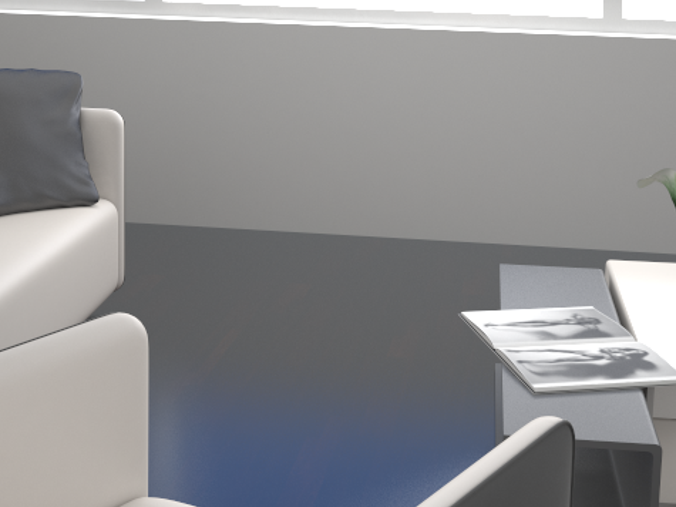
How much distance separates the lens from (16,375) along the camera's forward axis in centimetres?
176

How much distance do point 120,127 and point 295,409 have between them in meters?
1.20

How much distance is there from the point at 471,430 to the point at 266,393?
58 cm

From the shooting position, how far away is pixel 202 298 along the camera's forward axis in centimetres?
433

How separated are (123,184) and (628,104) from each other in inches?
81.3

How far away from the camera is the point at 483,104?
16.5 feet

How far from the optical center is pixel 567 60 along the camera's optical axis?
493 centimetres

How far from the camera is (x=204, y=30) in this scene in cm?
513

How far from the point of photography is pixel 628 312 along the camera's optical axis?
126 inches

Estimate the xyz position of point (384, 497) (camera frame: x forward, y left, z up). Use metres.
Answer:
(2.88, -0.11, -0.54)

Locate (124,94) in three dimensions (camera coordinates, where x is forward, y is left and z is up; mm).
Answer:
(5250, 895, 667)

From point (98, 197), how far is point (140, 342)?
2057mm

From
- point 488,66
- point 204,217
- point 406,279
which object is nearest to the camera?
point 406,279

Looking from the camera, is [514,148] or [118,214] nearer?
[118,214]

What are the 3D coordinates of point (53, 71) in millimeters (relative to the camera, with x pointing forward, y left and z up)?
(4016, 913, 583)

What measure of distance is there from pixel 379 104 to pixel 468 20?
1.73ft

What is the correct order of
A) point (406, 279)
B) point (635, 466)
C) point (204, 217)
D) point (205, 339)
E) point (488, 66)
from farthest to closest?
point (204, 217) > point (488, 66) > point (406, 279) > point (205, 339) > point (635, 466)

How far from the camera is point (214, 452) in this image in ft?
10.2

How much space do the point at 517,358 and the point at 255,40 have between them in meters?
2.67

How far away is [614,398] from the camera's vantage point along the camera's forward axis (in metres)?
2.62

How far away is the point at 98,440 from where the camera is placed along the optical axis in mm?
1919

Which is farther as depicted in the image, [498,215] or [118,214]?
[498,215]

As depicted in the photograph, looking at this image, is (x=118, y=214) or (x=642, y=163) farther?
(x=642, y=163)
